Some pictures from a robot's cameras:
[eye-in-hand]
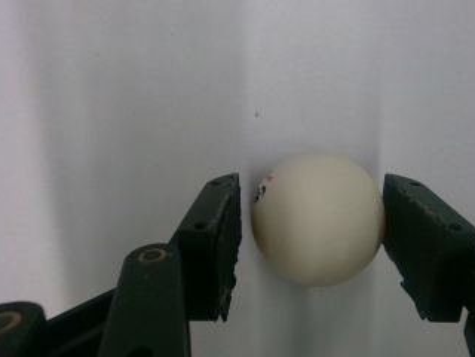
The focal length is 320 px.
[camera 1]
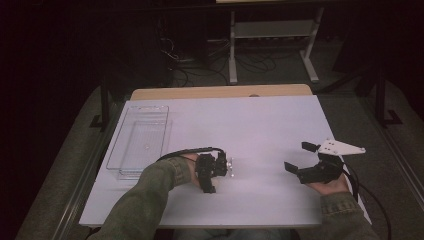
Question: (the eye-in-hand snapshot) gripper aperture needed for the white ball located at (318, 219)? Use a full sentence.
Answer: Measured across, the white ball located at (318, 219) comes to 3.5 centimeters.

